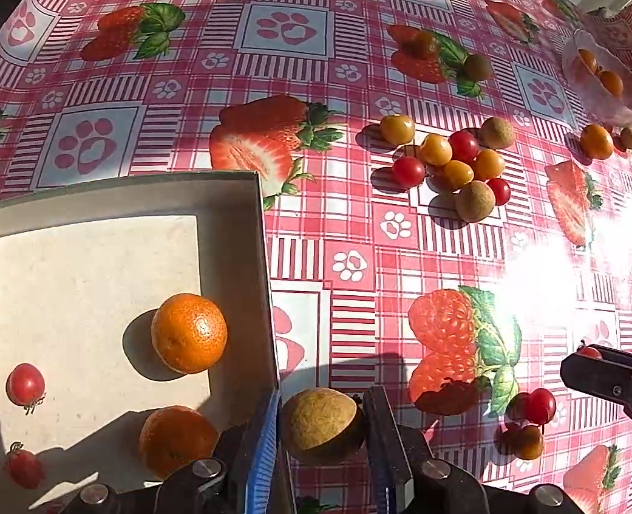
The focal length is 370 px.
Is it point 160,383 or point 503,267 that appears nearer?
point 160,383

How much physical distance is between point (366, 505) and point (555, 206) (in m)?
0.262

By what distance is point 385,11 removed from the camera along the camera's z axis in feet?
0.965

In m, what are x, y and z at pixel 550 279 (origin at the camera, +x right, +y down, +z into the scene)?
(0.173, 0.012, 0.239)

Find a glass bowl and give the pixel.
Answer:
[617,99]

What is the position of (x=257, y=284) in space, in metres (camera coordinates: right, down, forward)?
(-0.031, 0.015, 0.200)

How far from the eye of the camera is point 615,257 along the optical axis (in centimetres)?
26.1

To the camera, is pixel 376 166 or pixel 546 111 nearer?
pixel 376 166

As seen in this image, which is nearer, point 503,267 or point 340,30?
point 503,267

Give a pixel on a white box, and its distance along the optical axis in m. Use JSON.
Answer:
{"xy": [76, 276], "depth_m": 0.185}

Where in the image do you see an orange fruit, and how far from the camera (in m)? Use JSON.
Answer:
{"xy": [597, 140], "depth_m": 0.268}

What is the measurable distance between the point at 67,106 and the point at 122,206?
0.117 metres

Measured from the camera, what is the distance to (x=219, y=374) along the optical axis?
184mm

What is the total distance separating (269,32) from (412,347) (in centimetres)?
25.8

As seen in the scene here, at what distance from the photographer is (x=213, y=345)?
16.0 centimetres

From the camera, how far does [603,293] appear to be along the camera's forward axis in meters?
0.245

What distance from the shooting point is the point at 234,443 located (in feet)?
0.295

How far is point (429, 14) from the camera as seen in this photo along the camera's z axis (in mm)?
307

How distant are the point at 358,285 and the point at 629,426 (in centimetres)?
28.0

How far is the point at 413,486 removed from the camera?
0.070m

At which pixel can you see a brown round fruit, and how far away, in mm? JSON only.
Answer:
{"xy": [322, 424], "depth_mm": 101}
